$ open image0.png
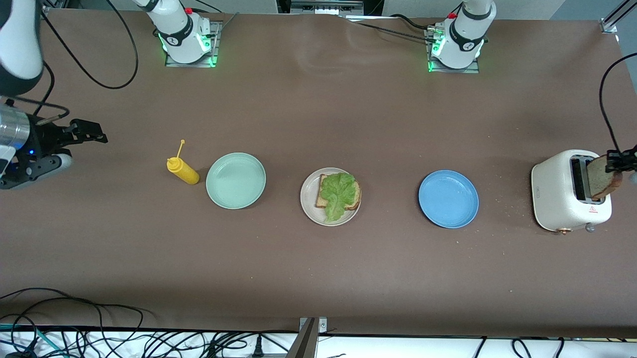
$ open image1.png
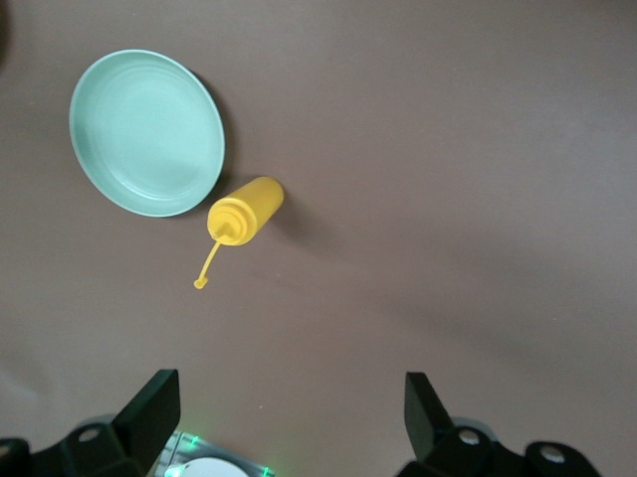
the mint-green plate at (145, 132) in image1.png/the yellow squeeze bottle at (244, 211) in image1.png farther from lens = mint-green plate
